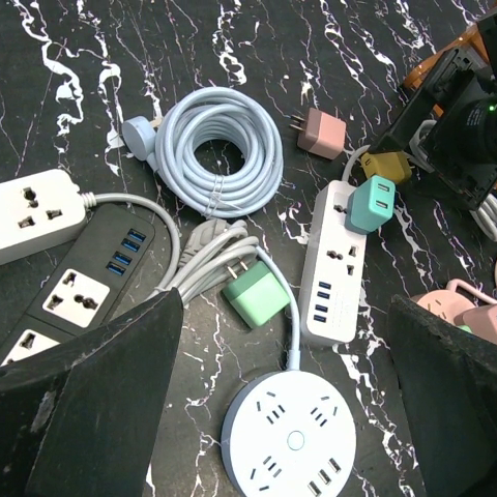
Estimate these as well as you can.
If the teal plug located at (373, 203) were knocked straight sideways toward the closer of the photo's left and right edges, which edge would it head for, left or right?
right
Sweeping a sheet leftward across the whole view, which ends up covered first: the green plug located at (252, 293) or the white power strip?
the white power strip
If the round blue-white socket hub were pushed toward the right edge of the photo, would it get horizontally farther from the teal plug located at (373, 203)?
no
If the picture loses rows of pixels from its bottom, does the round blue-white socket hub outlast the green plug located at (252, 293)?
no
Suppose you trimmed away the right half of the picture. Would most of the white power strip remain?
no
